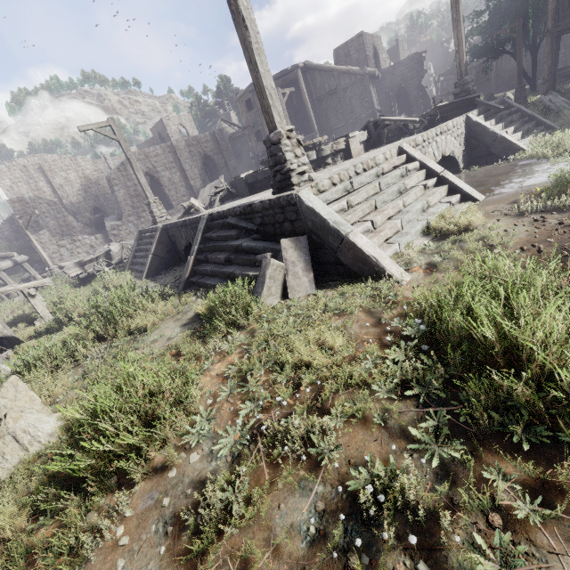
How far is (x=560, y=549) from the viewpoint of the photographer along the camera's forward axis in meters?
1.42

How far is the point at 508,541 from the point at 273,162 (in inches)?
244

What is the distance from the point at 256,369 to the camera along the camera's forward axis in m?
3.44

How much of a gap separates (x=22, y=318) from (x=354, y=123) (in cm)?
2824

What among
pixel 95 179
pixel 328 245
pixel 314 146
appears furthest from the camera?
pixel 95 179

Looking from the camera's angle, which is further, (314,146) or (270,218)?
(314,146)

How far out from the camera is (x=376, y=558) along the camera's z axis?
1616mm

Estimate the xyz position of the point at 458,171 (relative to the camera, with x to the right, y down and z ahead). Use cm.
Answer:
(569, -373, 937)

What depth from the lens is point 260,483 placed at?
7.34 ft

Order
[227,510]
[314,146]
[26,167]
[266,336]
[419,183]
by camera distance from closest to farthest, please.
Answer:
[227,510] < [266,336] < [419,183] < [314,146] < [26,167]

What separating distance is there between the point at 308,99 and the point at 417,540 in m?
32.2

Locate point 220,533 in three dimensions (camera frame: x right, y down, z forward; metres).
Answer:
(-0.45, 1.75, 2.00)

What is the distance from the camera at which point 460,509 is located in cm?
169

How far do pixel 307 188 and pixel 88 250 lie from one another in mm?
26543

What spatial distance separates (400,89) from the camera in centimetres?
3788

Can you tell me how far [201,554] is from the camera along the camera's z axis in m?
1.93

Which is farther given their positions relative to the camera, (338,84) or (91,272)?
(338,84)

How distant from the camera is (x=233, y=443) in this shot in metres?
2.62

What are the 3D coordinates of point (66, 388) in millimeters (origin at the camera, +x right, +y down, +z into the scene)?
(-3617, 1716, 4715)

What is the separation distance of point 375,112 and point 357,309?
2760cm

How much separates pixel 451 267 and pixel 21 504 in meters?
5.91

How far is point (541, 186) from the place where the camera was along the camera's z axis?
5.90 metres

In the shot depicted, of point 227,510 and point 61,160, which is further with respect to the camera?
point 61,160
